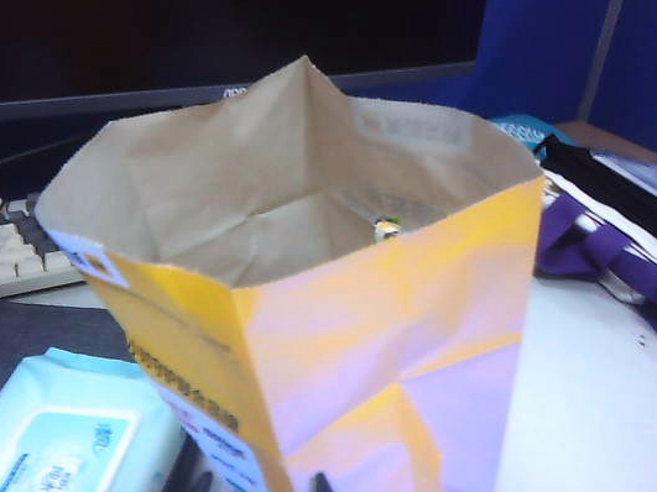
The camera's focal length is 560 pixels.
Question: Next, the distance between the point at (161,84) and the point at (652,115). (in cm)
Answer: Estimated: 75.6 cm.

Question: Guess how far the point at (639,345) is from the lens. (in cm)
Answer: 53.0 cm from the camera.

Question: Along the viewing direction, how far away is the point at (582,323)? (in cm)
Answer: Somewhere near 55.4 cm.

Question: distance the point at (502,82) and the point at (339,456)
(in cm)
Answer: roughly 82.3 cm

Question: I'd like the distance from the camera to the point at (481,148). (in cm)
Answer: Roughly 20.0 cm from the viewpoint.

